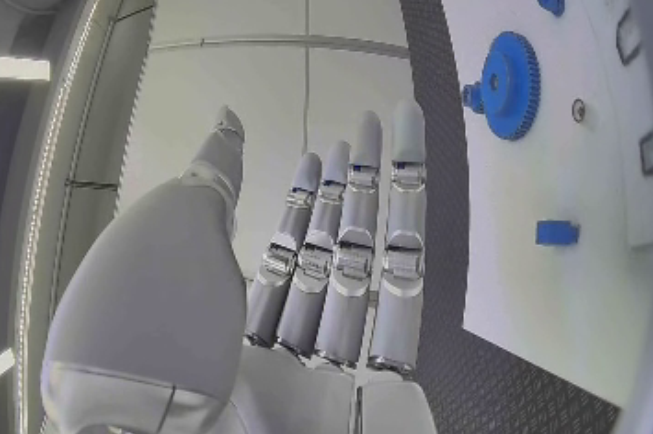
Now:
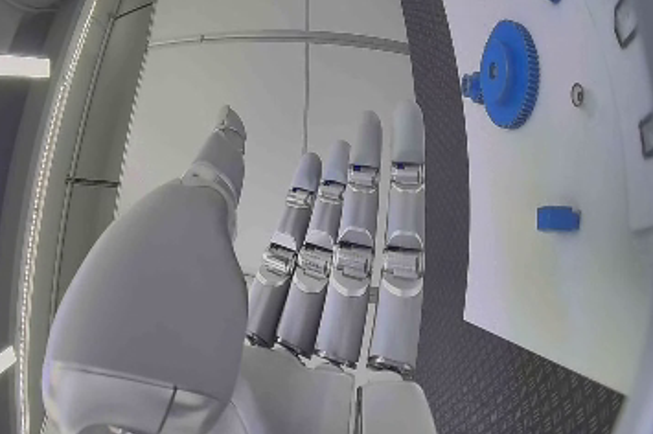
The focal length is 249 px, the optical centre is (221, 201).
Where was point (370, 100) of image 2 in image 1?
[370, 100]
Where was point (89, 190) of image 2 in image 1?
[88, 191]
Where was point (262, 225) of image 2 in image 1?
[261, 225]
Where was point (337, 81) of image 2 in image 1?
[336, 85]
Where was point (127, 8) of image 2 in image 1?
[127, 11]
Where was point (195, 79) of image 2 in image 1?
[195, 82]
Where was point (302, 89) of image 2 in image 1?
[301, 92]
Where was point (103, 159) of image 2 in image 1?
[103, 160]
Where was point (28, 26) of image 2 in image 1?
[28, 28]
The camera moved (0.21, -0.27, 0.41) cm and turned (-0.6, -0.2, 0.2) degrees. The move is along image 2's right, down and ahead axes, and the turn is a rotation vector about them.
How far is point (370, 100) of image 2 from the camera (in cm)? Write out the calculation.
Match in image 1: (370, 100)
Lens distortion: too large to triangulate
Estimated depth ≈ 81.9 cm
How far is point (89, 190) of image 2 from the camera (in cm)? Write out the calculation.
Match in image 1: (88, 191)
Lens distortion: too large to triangulate
Estimated depth ≈ 144.7 cm
